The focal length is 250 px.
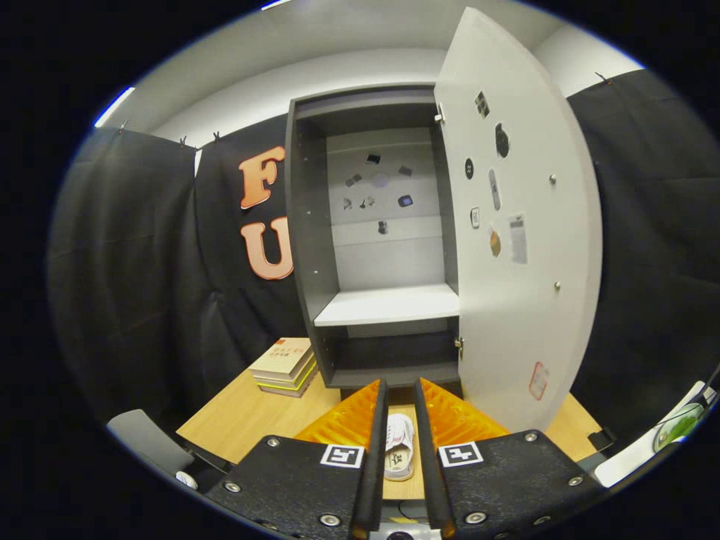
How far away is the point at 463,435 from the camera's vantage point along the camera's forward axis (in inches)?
2.60

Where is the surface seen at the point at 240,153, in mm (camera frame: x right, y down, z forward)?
(-610, -644, 964)

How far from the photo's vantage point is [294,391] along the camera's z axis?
0.62 metres

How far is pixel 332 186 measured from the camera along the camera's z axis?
2.447 feet

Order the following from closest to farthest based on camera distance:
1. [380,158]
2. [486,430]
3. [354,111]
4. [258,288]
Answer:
[486,430] < [354,111] < [380,158] < [258,288]

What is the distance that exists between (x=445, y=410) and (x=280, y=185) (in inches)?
40.96

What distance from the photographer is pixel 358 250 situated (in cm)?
76.2

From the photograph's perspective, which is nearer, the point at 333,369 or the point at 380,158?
the point at 333,369

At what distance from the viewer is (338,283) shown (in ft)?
2.55

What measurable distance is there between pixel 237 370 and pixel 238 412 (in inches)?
21.62

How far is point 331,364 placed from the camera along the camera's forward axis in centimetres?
57.5

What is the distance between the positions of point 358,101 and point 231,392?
103.4cm

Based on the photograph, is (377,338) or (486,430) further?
(377,338)

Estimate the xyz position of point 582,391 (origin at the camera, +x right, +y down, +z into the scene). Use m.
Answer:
(0.928, 0.605, 0.590)

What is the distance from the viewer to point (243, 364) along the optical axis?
105.4 cm

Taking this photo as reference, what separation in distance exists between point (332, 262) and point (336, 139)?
0.48 meters

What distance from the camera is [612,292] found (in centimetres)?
52.6
